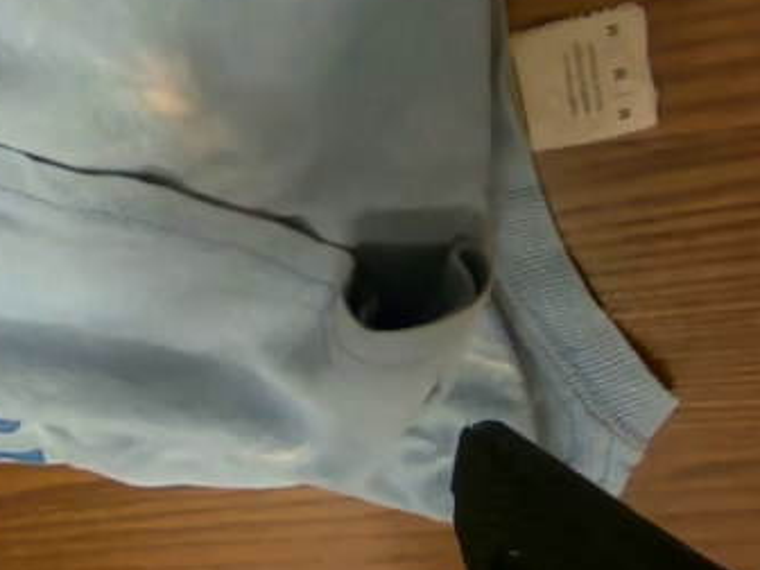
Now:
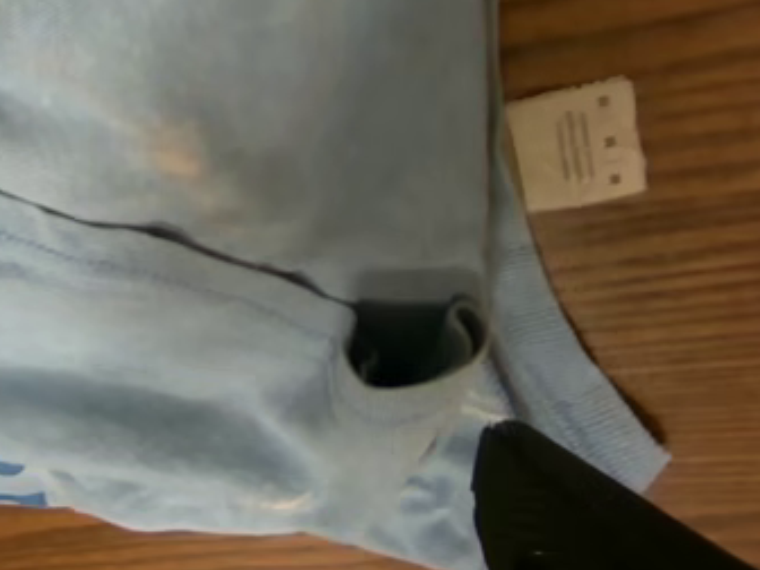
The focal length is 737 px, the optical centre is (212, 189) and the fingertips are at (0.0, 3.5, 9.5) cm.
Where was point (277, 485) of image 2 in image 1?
[276, 436]
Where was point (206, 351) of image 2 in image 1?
[203, 301]
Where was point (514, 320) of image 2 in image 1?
[518, 264]
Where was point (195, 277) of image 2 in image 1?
[190, 224]
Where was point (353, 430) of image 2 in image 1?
[353, 378]
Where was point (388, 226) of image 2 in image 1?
[387, 166]
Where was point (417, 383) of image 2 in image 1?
[418, 326]
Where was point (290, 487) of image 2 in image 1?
[289, 438]
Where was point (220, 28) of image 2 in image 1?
out of view
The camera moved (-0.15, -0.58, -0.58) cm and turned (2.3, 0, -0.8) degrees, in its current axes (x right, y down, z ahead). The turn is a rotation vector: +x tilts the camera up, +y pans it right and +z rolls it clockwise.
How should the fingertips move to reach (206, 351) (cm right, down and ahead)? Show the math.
In image 1: (203, 301)
Lens distortion: small
Corrected for the turn = (203, 301) rotated by (-2.3, 0, 0.8) degrees = (201, 331)
Disparity in y = 331 - 351 = -20 px
Pixels from centre = 331 - 189 = 142 px
Depth = (focal length × move down - pixels from centre × move ahead) / disparity = (737 × (-0.58) - 142 × (-0.58)) / (-20) = (-427.46 - (-82.36)) / (-20) = -345.1 / (-20) = 17.3 cm
Right of the camera = (x - centre x) × depth / focal length = (206 - 212) × 17.3 / 737 = -0.1 cm
Down from the camera = (y - centre y) × depth / focal length = (351 - 189) × 17.3 / 737 = 3.8 cm
Offset = (right, down, depth) - fingertips = (-0.1, 3.8, 17.3) - (0.0, 3.5, 9.5) = (-0.1, 0.3, 7.8) cm
Would closing now pinch that exact spot? no
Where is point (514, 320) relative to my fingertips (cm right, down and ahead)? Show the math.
In image 1: (518, 264)
Lens distortion: small
Corrected for the turn = (518, 264) rotated by (-2.3, 0, 0.8) degrees = (518, 298)
Disparity in y = 298 - 320 = -22 px
Pixels from centre = 298 - 189 = 109 px
Depth = (focal length × move down - pixels from centre × move ahead) / disparity = (737 × (-0.58) - 109 × (-0.58)) / (-22) = (-427.46 - (-63.22)) / (-22) = -364.24 / (-22) = 16.6 cm
Right of the camera = (x - centre x) × depth / focal length = (514 - 212) × 16.6 / 737 = 6.8 cm
Down from the camera = (y - centre y) × depth / focal length = (320 - 189) × 16.6 / 737 = 3.0 cm
Offset = (right, down, depth) - fingertips = (6.8, 3.0, 16.6) - (0.0, 3.5, 9.5) = (6.8, -0.5, 7.1) cm
Would closing now pinch that exact spot? no
